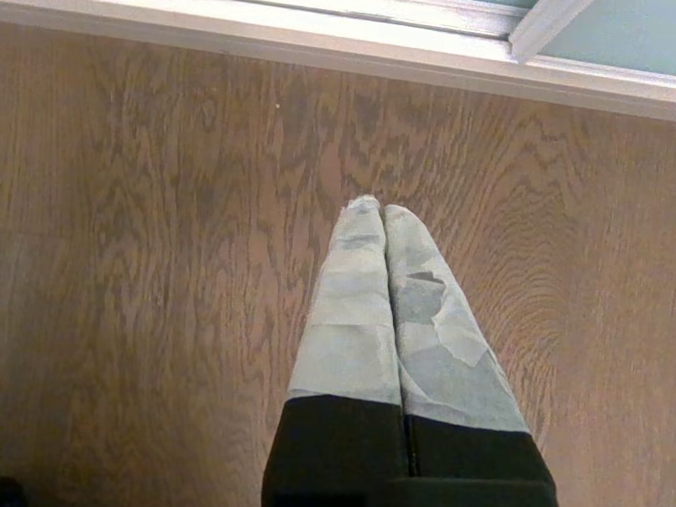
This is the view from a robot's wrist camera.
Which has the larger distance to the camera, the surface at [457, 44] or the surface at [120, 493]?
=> The surface at [120, 493]
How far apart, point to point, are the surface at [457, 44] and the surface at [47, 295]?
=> 520 mm
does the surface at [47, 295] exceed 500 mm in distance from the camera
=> Yes
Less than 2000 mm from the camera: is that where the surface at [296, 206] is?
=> Yes
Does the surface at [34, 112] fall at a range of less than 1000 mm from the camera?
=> Yes
